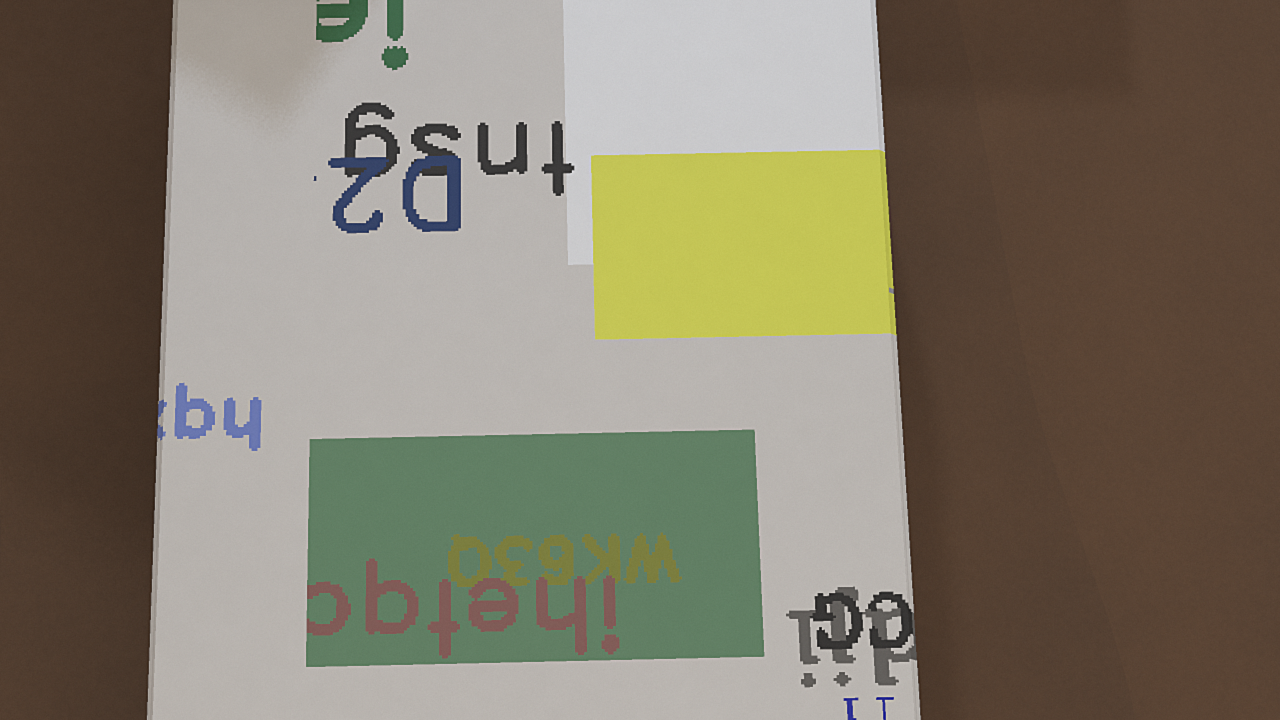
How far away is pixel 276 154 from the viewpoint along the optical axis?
0.391m

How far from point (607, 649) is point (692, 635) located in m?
0.011

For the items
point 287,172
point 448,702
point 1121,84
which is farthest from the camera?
point 1121,84

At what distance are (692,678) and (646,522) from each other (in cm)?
2.1

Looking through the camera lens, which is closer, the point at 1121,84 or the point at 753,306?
the point at 753,306

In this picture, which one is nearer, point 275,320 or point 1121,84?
point 275,320

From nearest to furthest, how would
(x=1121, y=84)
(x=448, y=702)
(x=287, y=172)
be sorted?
(x=448, y=702), (x=287, y=172), (x=1121, y=84)

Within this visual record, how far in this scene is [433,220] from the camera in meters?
0.387

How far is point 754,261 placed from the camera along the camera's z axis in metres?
0.386

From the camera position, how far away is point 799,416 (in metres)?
0.378

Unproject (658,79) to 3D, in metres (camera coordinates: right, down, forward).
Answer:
(0.002, -0.038, 0.395)

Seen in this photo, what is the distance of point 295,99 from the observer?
1.291ft

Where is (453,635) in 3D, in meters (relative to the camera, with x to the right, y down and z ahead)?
(-0.023, 0.034, 0.366)

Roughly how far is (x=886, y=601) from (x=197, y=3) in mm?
124

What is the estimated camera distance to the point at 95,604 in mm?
409

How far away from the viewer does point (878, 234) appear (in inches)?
15.24

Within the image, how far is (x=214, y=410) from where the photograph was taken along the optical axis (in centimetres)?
37.7

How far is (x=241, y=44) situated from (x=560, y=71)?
0.142ft

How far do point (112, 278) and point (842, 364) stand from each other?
114 millimetres

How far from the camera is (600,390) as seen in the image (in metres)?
0.379

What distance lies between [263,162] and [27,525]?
2.57 inches

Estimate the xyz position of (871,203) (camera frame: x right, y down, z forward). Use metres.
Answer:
(0.031, -0.021, 0.389)
